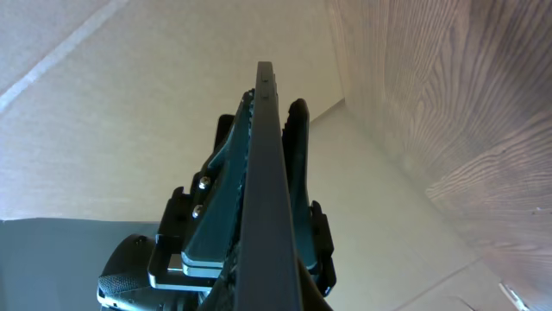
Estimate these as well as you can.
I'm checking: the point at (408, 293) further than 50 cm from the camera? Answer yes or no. yes
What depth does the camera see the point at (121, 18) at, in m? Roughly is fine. 0.37 m
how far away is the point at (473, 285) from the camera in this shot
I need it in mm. 747 mm
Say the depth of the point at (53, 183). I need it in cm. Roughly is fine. 55 cm
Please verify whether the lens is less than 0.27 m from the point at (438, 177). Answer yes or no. no
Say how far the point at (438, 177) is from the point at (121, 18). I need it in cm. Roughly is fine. 69 cm
